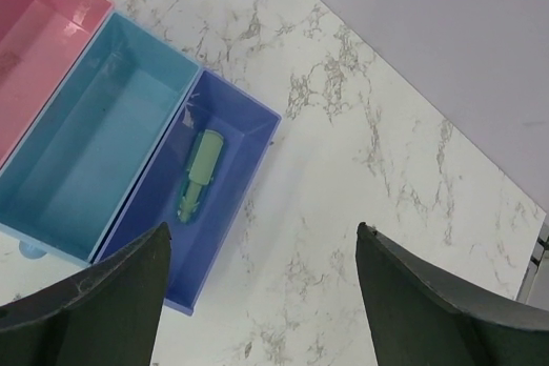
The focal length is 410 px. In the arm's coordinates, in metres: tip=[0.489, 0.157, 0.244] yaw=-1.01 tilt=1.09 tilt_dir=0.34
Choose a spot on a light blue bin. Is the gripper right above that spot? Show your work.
Light blue bin: pixel (57, 196)
Spot straight below the gripper: (163, 247)
Gap right in the image ≈ -0.085 m
Gap up in the image ≈ 0.040 m
Image right, in the arm's axes = (cos(yaw), sin(yaw)) = (cos(-1.01), sin(-1.01)) = (0.532, -0.847)
Image up, in the arm's axes = (-sin(yaw), cos(yaw)) = (0.847, 0.532)
Move = gap right · image right + gap up · image up = -0.085 · (0.532, -0.847) + 0.040 · (0.847, 0.532) = (-0.011, 0.093) m
Target = tip + move = (0.489, 0.157) + (-0.011, 0.093) = (0.478, 0.250) m
Length of the move = √((-0.011)² + 0.093²) = 0.094 m
Lined up (within 0.02 m)? 0.094 ≥ 0.02, so no
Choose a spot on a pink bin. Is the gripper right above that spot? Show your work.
Pink bin: pixel (15, 35)
Spot straight below the gripper: (163, 247)
Gap right in the image ≈ -0.125 m
Gap up in the image ≈ 0.167 m
Image right, in the arm's axes = (cos(yaw), sin(yaw)) = (cos(-1.01), sin(-1.01)) = (0.532, -0.847)
Image up, in the arm's axes = (-sin(yaw), cos(yaw)) = (0.847, 0.532)
Move = gap right · image right + gap up · image up = -0.125 · (0.532, -0.847) + 0.167 · (0.847, 0.532) = (0.075, 0.195) m
Target = tip + move = (0.489, 0.157) + (0.075, 0.195) = (0.564, 0.352) m
Length of the move = √(0.075² + 0.195²) = 0.209 m
Lined up (within 0.02 m)? 0.209 ≥ 0.02, so no
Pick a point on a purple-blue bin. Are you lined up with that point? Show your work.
Purple-blue bin: pixel (217, 106)
Spot straight below the gripper: (163, 247)
Gap right in the image ≈ 0.037 m
Gap up in the image ≈ 0.122 m
Image right, in the arm's axes = (cos(yaw), sin(yaw)) = (cos(-1.01), sin(-1.01)) = (0.532, -0.847)
Image up, in the arm's axes = (-sin(yaw), cos(yaw)) = (0.847, 0.532)
Move = gap right · image right + gap up · image up = 0.037 · (0.532, -0.847) + 0.122 · (0.847, 0.532) = (0.123, 0.034) m
Target = tip + move = (0.489, 0.157) + (0.123, 0.034) = (0.612, 0.191) m
Length of the move = √(0.123² + 0.034²) = 0.128 m
Lined up (within 0.02 m)? 0.128 ≥ 0.02, so no
